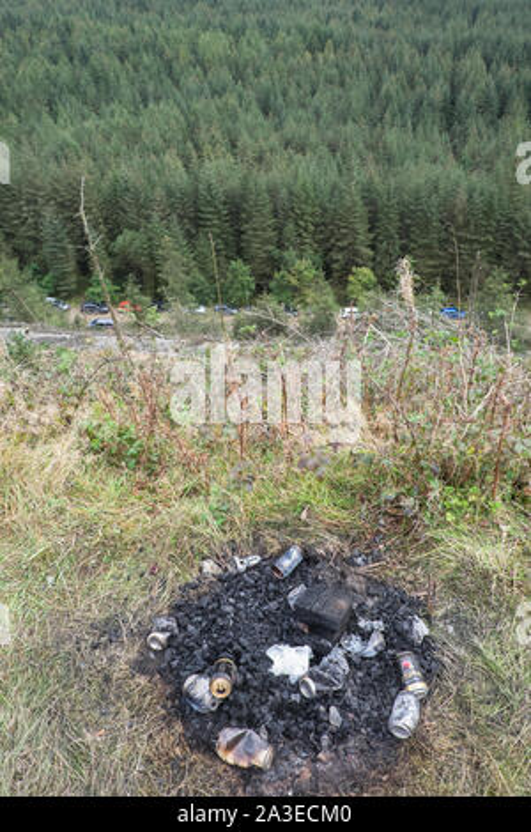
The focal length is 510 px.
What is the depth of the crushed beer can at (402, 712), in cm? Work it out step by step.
Opposite edges: (412, 693), (397, 739)
Physical size ≈ 15.8 cm
Size in the image = √((412 - 397)² + (739 - 693)²) = 48 px
Depth = focal length × physical size / size in the image = 510 × 15.8 / 48 = 167.9 cm
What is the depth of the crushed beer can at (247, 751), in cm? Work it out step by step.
Opposite edges: (215, 748), (273, 748)
Physical size ≈ 18.1 cm
Size in the image = 273 - 215 = 58 px
Depth = focal length × physical size / size in the image = 510 × 18.1 / 58 = 159.2 cm
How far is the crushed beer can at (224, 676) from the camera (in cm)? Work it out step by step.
Opposite edges: (229, 656), (217, 700)
Physical size ≈ 15.3 cm
Size in the image = √((229 - 217)² + (700 - 656)²) = 46 px
Depth = focal length × physical size / size in the image = 510 × 15.3 / 46 = 169.6 cm
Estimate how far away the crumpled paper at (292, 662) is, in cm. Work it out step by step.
Opposite edges: (265, 655), (312, 655)
Physical size ≈ 17.1 cm
Size in the image = 312 - 265 = 47 px
Depth = focal length × physical size / size in the image = 510 × 17.1 / 47 = 185.6 cm
